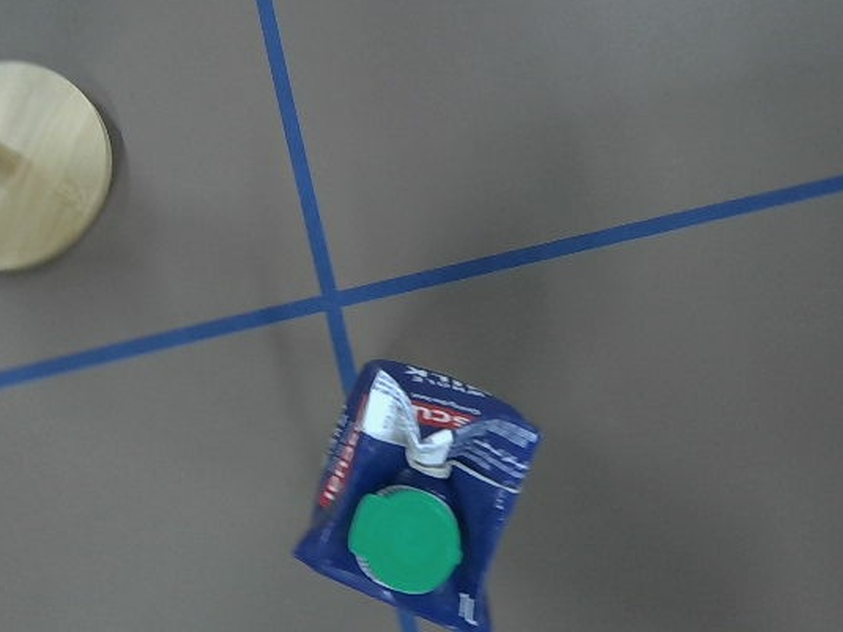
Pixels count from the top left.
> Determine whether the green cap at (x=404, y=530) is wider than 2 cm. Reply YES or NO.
YES
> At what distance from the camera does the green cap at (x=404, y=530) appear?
22.9 cm
